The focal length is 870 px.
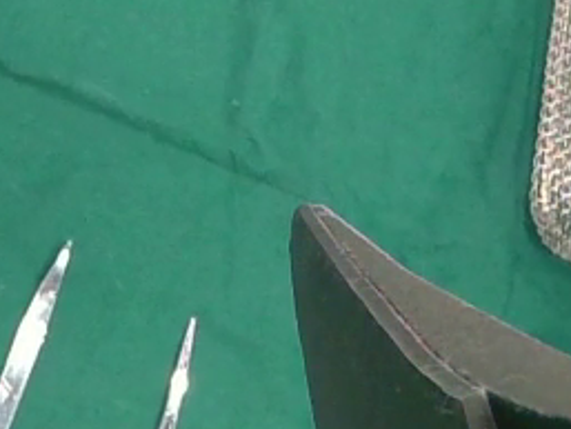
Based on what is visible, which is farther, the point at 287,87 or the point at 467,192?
the point at 467,192

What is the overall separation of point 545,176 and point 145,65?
23.9 centimetres

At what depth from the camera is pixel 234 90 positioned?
0.431 m

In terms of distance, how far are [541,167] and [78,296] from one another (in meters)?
0.278

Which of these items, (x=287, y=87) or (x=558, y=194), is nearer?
(x=287, y=87)

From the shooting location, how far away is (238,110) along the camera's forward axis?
430mm

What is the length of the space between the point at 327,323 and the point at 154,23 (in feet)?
1.039

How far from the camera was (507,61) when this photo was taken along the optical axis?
0.528 m

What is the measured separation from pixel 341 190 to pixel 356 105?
1.88 inches

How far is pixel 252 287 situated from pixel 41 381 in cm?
10.9

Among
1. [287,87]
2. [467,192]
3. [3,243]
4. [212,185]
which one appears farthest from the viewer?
[467,192]

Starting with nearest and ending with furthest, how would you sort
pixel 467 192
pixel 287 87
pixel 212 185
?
pixel 212 185 → pixel 287 87 → pixel 467 192

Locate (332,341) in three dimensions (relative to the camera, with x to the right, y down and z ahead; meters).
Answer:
(0.006, 0.017, 0.122)

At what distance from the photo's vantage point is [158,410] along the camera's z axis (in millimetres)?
389

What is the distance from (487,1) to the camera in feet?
1.733

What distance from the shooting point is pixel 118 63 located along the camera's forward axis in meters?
0.401

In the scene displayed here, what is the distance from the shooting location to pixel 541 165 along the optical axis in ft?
1.694

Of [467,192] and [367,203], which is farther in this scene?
[467,192]

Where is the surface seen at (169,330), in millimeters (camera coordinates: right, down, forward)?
(-53, 51, 397)

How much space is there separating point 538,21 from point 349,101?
0.156 metres

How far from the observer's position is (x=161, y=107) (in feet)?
1.342

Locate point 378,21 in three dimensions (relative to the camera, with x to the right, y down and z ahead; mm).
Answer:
(51, -107, 483)

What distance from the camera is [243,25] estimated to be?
439 mm
